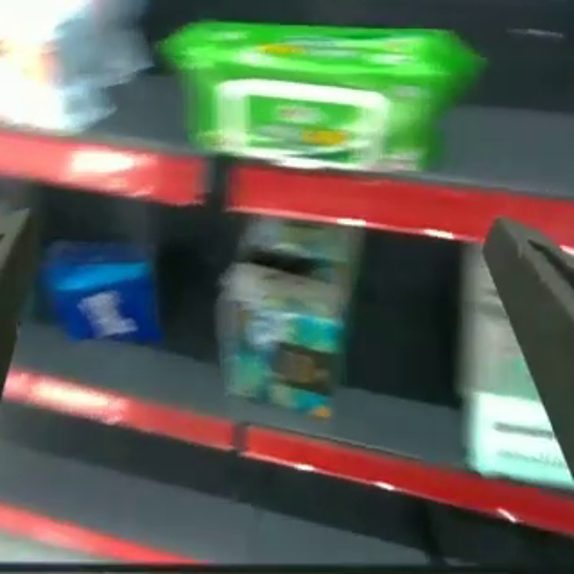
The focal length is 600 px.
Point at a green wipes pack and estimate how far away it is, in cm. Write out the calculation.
Location: (307, 95)
Edges: (187, 90), (451, 100)
Size in the image = sqrt((451 - 187)^2 + (100 - 90)^2) = 264 px
True size ≈ 19.5 cm
Depth = focal length * true size / size in the image = 600 * 19.5 / 264 = 44.3 cm
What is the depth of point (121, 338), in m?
0.869
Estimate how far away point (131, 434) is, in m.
1.154
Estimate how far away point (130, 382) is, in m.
0.814
